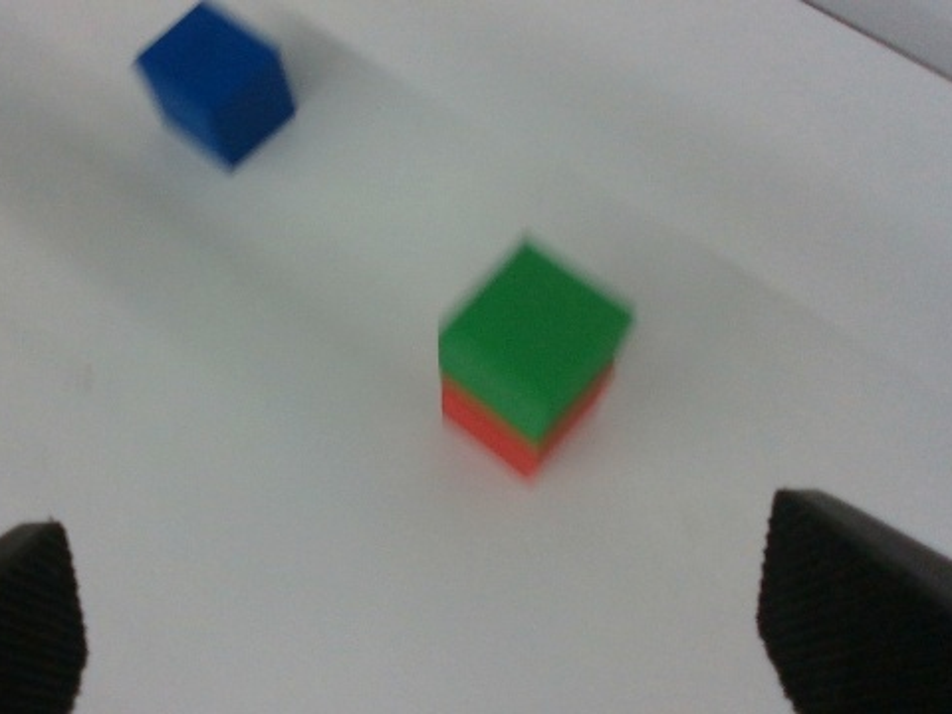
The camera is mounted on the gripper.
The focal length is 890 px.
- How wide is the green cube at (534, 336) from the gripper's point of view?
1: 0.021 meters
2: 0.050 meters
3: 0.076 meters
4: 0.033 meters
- 2
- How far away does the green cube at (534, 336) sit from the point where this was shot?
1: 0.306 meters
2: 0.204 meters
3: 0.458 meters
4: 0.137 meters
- 1
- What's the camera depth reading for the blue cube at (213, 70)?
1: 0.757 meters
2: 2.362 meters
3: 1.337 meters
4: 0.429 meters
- 4
